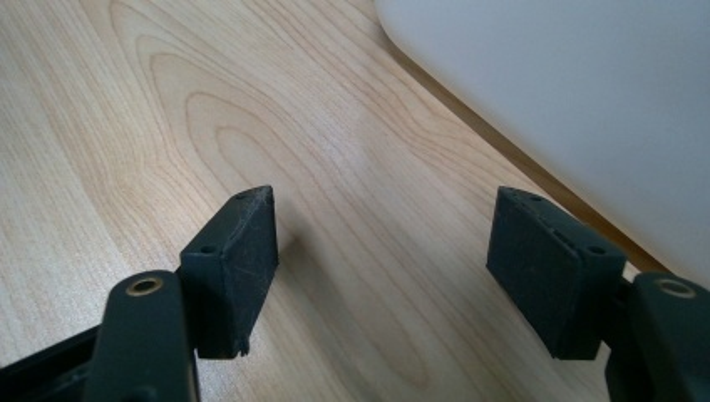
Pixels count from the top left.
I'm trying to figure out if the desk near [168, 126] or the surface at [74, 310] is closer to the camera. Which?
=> the surface at [74, 310]
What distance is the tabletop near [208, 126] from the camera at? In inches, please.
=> 5.1 in
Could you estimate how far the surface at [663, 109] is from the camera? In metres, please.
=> 0.075 m
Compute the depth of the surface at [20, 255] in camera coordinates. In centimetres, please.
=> 10.5 cm
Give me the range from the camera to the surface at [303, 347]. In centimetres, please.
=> 9.4 cm
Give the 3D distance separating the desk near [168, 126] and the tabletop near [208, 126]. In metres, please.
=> 0.014 m
